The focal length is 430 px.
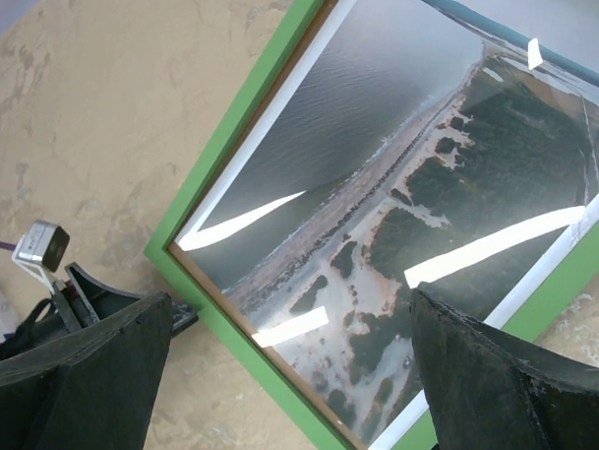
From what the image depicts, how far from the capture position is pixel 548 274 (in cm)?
32.1

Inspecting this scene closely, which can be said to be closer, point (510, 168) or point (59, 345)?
point (59, 345)

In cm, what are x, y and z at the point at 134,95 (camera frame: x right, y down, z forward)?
(-20.8, -16.3, 53.3)

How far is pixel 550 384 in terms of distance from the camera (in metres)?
0.068

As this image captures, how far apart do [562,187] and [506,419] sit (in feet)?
0.971

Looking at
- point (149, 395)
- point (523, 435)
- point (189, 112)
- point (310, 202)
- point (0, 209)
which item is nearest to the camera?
point (523, 435)

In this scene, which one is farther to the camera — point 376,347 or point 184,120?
point 184,120

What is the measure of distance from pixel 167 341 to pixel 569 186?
1.020 feet

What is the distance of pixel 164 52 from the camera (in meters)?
0.517

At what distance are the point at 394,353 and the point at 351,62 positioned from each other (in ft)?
0.877

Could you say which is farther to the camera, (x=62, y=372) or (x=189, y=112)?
(x=189, y=112)

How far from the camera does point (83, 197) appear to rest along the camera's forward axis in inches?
22.00

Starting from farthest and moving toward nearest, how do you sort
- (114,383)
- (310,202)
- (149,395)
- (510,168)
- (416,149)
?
(310,202) → (416,149) → (510,168) → (149,395) → (114,383)

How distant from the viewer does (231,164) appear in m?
0.450

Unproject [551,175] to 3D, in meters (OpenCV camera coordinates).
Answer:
(0.192, -0.037, 0.325)

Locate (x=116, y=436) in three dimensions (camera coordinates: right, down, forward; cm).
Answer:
(-4.4, 5.0, 10.0)

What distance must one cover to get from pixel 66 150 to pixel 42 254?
244 millimetres

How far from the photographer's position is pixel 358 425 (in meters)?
0.372

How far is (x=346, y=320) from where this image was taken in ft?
1.262

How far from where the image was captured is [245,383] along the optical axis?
0.427 m

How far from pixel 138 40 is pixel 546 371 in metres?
0.586

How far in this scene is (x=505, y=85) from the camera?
344mm

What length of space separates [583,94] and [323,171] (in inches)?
8.47
